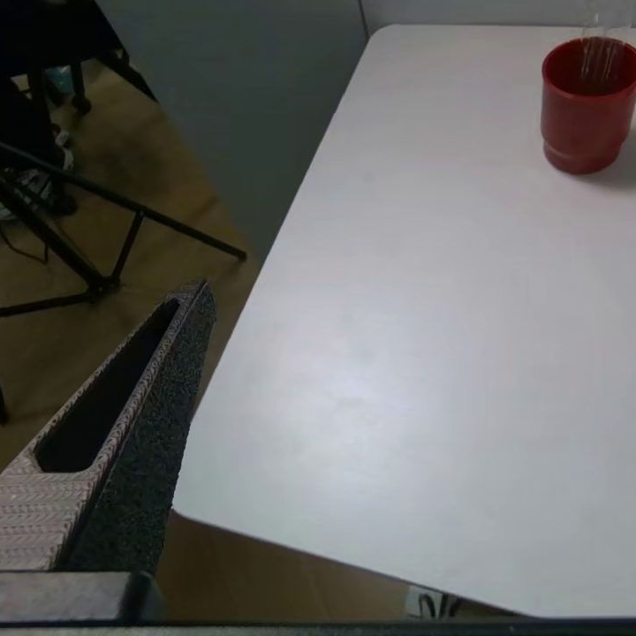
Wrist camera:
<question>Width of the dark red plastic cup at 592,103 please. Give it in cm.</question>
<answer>Approx. 7.7 cm</answer>
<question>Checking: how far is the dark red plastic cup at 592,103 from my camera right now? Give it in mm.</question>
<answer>Approx. 450 mm</answer>
